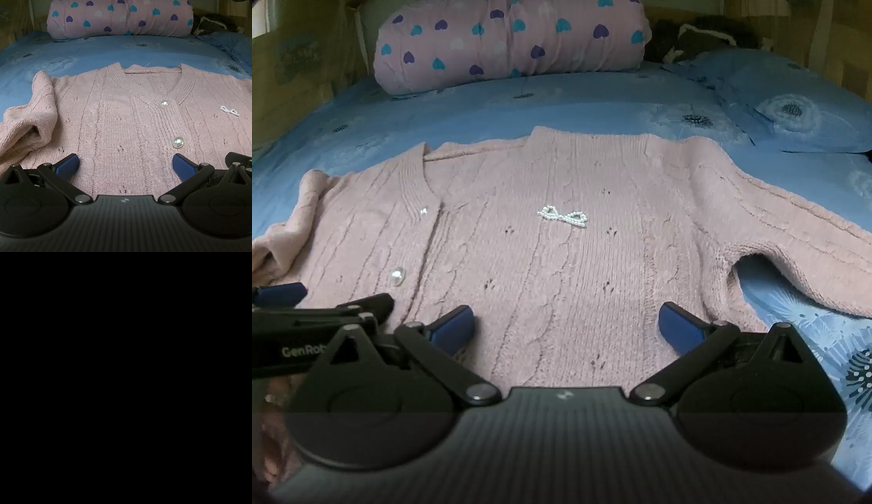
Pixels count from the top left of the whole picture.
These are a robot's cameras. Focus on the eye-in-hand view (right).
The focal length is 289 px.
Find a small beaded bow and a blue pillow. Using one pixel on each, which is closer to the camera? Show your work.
Small beaded bow: pixel (562, 216), depth ≈ 21.2 cm
Blue pillow: pixel (795, 104), depth ≈ 31.4 cm
Depths: 21.2 < 31.4
Answer: small beaded bow
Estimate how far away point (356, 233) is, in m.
0.219
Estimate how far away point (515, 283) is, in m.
0.163
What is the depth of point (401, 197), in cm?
25.2
